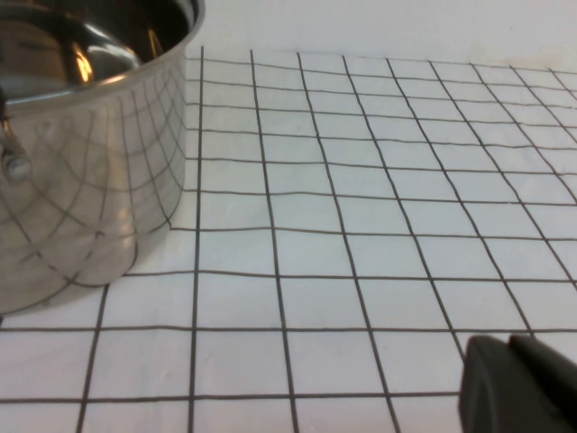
Depth to the point at (35, 50), please. Use inches.

I'd say 13.7 inches.

Which is nearer in depth, the point at (462, 177) or the point at (507, 311)?

The point at (507, 311) is closest.

how far apart the point at (507, 311) and the point at (525, 253)
Use inches.

My estimate is 2.3 inches.

